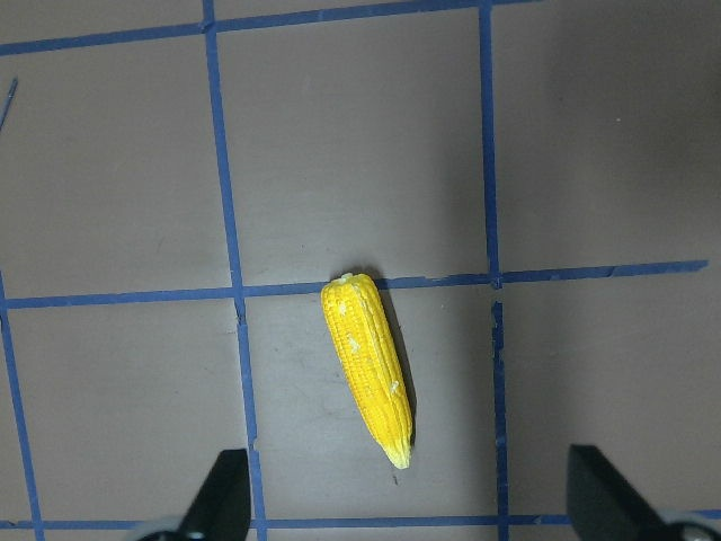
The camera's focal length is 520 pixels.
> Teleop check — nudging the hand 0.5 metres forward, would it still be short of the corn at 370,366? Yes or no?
No.
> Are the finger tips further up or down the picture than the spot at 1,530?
Up.
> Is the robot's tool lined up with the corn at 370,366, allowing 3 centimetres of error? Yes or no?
No.
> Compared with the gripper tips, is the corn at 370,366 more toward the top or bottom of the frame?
Top.
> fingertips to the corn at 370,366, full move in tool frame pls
0.009 metres to the left, 0.053 metres down, 0.273 metres forward.
